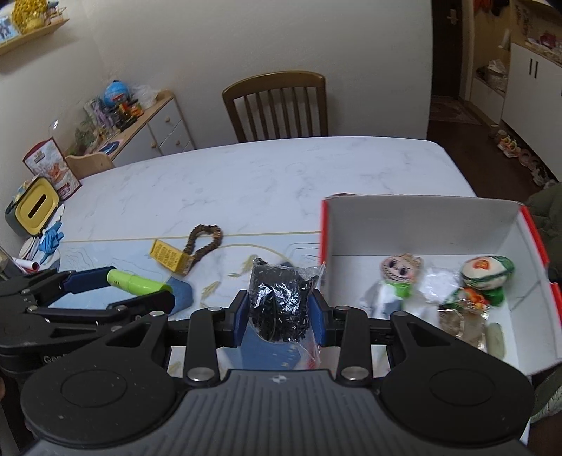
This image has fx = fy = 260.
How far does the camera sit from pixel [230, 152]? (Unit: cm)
62 cm
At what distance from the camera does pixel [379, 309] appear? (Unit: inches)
10 in
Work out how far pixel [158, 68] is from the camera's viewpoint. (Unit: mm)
1014 mm
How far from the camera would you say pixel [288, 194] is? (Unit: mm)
475 mm
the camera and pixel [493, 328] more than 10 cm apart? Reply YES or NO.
YES
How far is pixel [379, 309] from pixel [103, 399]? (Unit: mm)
254 mm
